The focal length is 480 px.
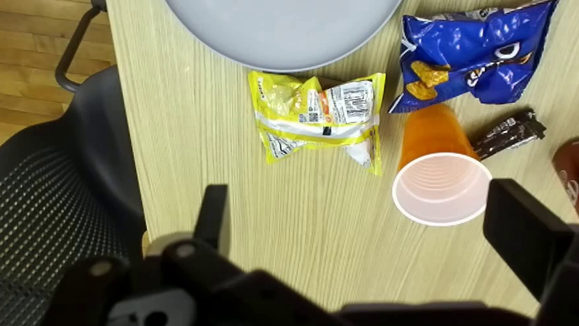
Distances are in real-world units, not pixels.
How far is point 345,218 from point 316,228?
4.7cm

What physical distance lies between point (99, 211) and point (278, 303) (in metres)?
1.091

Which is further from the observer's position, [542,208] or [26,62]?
[26,62]

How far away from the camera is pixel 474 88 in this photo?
47.5cm

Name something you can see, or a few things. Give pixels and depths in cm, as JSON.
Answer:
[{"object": "blue bag", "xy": [476, 54], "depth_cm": 45.5}, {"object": "yellow snack bag", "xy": [319, 115], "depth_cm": 51.2}, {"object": "dark wrapped bar", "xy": [509, 132], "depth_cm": 53.3}]

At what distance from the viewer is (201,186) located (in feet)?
2.195

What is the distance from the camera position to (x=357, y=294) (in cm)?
75.2

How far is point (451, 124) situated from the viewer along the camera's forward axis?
1.667 feet

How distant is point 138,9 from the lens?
524 mm

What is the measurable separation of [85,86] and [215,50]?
1.957ft

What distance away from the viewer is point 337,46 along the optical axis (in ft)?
1.663

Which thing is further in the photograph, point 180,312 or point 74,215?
point 74,215

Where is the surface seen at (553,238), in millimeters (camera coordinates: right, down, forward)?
(69, 20, 129)

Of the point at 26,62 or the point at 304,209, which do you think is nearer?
the point at 304,209

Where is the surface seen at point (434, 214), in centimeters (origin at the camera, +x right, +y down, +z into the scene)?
(15.0, 5.3, 50.6)

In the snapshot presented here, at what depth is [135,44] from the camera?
552 mm

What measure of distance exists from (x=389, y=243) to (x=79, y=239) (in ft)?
2.231

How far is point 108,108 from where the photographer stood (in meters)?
1.042
